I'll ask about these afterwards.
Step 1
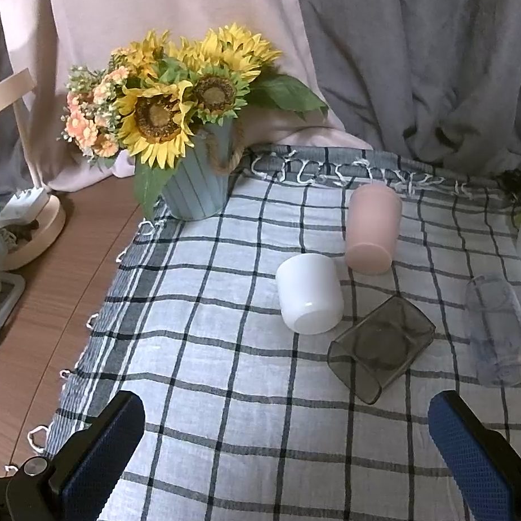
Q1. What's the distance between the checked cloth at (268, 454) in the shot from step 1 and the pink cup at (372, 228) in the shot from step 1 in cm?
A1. 27.1

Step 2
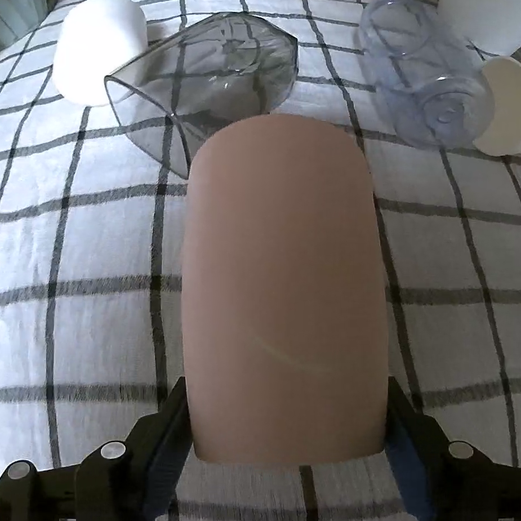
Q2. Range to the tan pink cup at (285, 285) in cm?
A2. 8.4

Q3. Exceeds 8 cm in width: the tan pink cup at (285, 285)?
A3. no

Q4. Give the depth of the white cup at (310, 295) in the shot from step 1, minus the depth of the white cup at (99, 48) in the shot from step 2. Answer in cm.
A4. 19.3

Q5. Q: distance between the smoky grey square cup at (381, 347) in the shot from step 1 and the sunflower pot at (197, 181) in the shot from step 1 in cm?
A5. 30.9

